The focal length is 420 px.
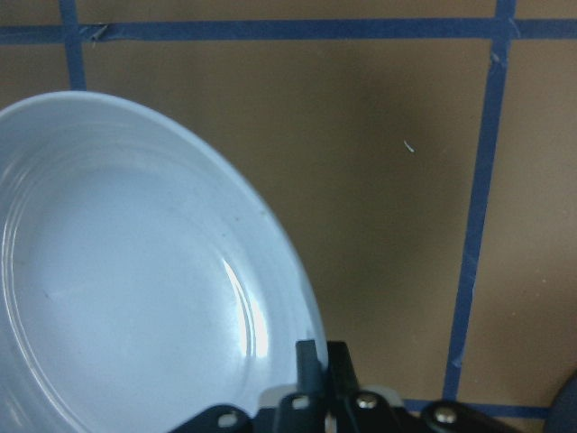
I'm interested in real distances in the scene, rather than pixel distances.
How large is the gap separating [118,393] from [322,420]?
130mm

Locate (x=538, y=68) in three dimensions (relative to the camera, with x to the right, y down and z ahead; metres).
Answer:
(0.136, -0.081, 0.228)

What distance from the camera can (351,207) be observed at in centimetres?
26.1

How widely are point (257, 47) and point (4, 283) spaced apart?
6.95 inches

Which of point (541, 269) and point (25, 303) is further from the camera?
point (541, 269)

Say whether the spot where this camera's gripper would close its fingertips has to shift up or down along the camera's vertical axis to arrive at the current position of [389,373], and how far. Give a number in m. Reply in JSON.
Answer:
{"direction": "down", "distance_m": 0.052}

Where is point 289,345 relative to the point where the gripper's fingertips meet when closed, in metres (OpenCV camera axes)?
(-0.012, -0.004, 0.015)

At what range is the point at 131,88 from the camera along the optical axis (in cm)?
25.4

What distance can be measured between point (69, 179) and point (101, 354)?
0.267 ft

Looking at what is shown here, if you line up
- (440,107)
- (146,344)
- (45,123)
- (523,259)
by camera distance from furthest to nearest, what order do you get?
(523,259)
(440,107)
(146,344)
(45,123)

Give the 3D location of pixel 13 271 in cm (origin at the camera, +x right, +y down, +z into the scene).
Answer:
(-12.6, 2.5, 18.9)

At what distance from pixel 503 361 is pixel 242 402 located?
0.191 m

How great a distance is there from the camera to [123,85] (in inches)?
9.97

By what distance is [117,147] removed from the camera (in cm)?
17.0

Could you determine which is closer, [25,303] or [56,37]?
[25,303]

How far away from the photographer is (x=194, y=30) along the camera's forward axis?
0.240 metres

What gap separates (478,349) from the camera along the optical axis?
0.281 m

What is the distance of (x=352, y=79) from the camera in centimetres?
24.0

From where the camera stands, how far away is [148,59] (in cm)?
24.8

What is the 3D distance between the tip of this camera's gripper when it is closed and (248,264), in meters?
0.050

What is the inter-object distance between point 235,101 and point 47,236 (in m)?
0.126

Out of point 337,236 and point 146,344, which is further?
point 337,236

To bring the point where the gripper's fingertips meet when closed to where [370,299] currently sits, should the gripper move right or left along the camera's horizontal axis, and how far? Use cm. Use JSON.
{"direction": "right", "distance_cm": 4.1}

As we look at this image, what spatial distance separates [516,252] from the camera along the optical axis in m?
0.259

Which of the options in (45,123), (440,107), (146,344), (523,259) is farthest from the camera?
(523,259)

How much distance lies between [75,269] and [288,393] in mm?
120

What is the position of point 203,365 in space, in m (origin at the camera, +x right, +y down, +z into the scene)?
(-0.039, 0.066, 0.187)
